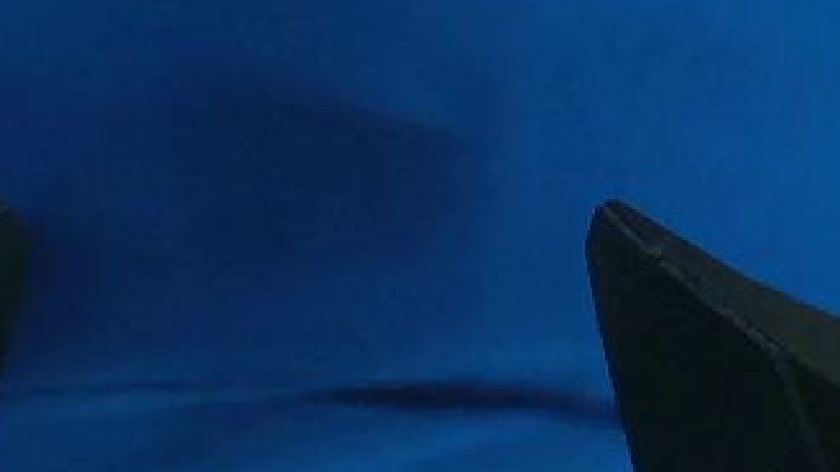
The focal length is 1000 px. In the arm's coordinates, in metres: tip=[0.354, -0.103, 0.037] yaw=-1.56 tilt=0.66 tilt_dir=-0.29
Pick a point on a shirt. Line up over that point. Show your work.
Shirt: at (287, 39)
Where the gripper would land: (282, 192)
Error right in the image ≈ 0.001 m
Error up in the image ≈ 0.025 m
Image right, in the arm's axes = (cos(yaw), sin(yaw)) = (cos(-1.56), sin(-1.56)) = (0.011, -1.000)
Image up, in the arm's axes = (-sin(yaw), cos(yaw)) = (1.000, 0.011)
Move = error right × image right + error up × image up = 0.001 × (0.011, -1.000) + 0.025 × (1.000, 0.011) = (0.025, -0.001) m
Target = tip + move = (0.354, -0.103) + (0.025, -0.001) = (0.379, -0.104) m
Length of the move = √(0.025² + (-0.001)²) = 0.025 m
Lined up before the move (within 0.02 m)? 0.025 ≥ 0.02, so no
